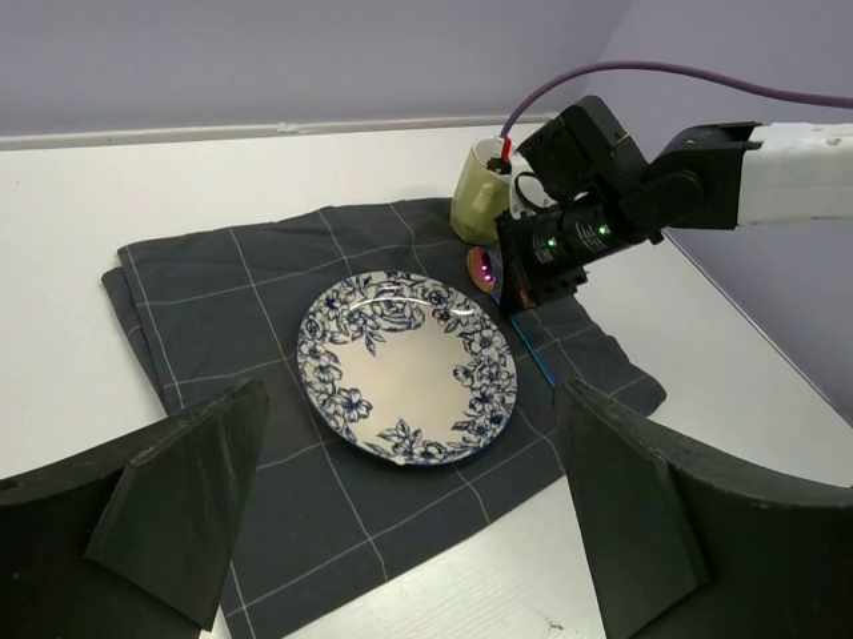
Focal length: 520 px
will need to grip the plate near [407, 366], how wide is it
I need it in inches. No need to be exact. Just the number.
8

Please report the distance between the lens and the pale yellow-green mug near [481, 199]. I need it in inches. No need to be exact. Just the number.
23

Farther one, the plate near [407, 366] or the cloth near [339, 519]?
plate

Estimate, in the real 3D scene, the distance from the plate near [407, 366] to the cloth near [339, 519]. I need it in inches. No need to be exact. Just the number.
6

